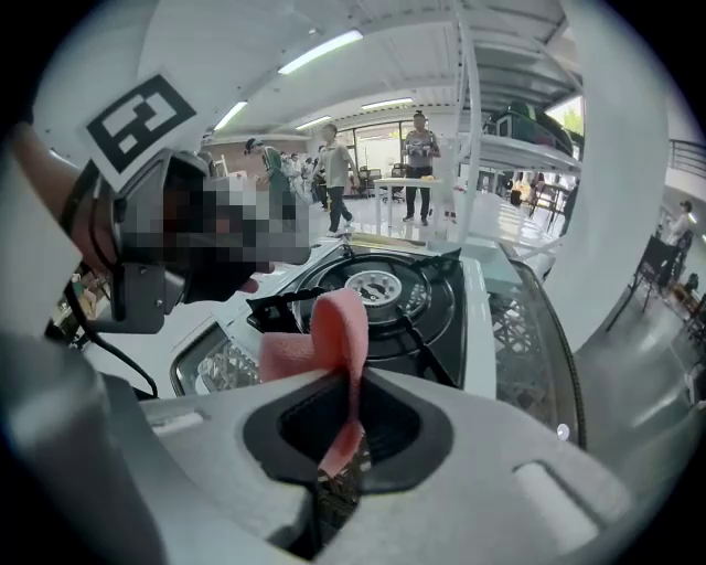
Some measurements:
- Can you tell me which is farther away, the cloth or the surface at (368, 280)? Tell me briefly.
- I'd go with the surface at (368, 280).
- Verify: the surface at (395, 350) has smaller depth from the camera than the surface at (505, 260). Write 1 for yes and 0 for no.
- 1
